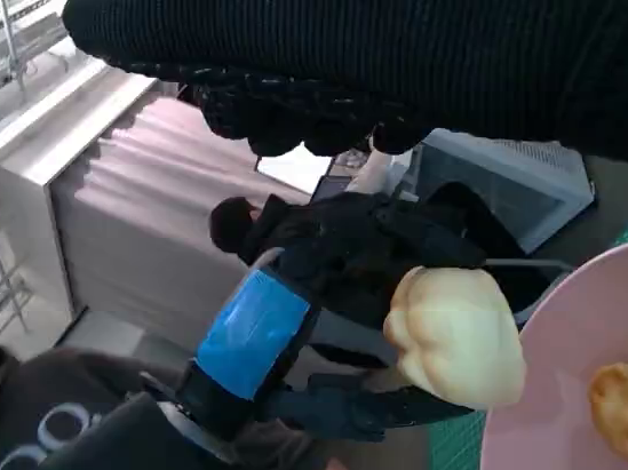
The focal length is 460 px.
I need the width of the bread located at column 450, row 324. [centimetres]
4.7
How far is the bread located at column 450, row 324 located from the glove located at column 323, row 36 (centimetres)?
11.8
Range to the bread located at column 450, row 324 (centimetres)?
16.4
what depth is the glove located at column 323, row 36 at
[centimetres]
9.4
